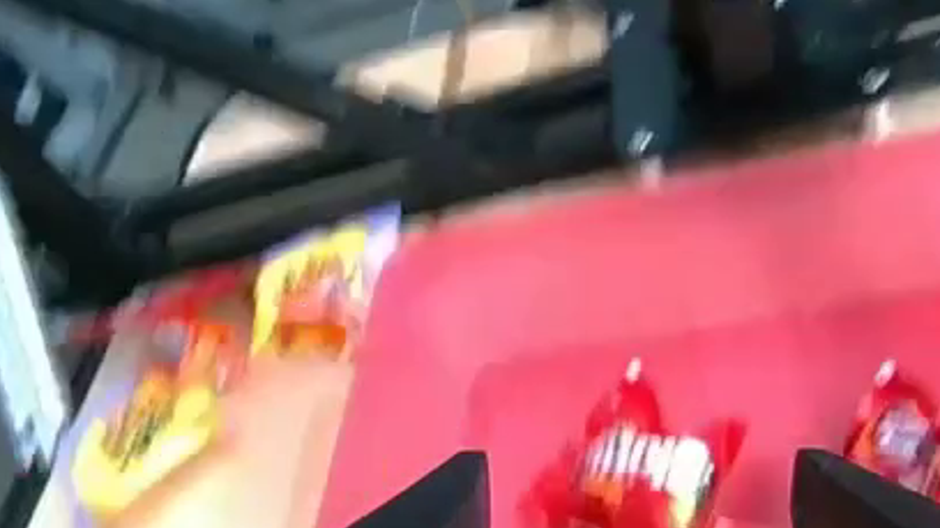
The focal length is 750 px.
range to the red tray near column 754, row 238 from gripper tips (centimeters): 18.1
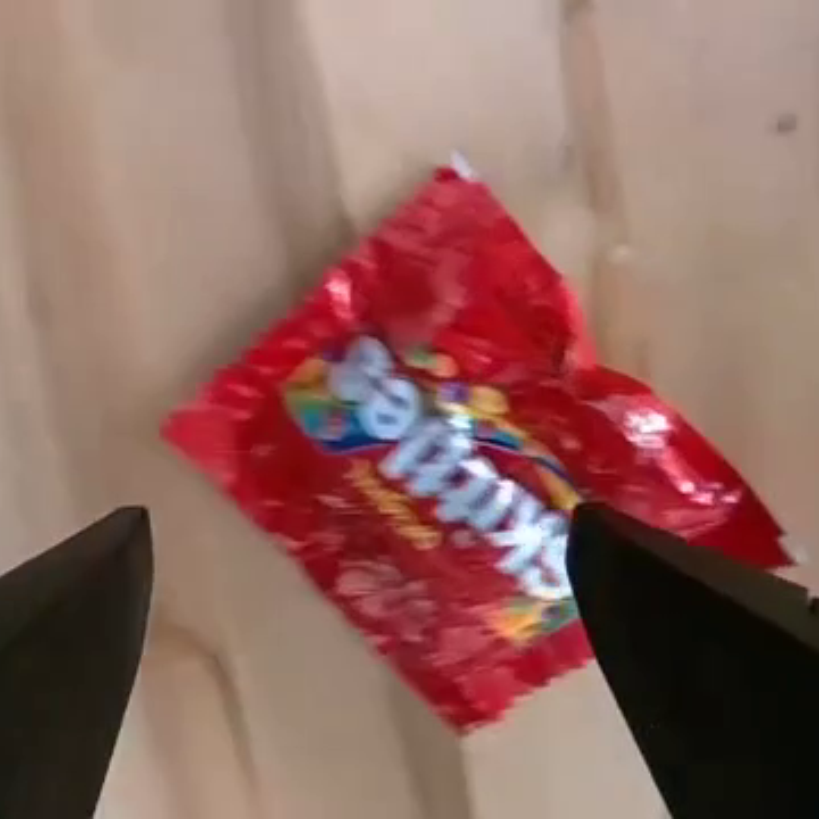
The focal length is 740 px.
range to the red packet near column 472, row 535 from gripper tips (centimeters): 3.0
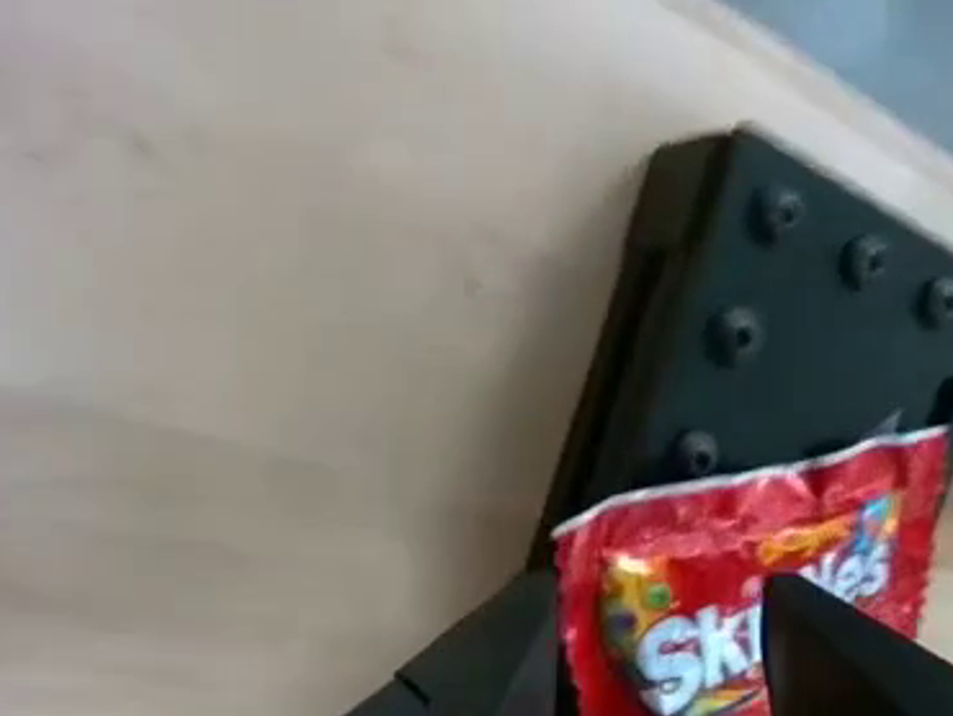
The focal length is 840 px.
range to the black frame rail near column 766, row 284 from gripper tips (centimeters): 5.7
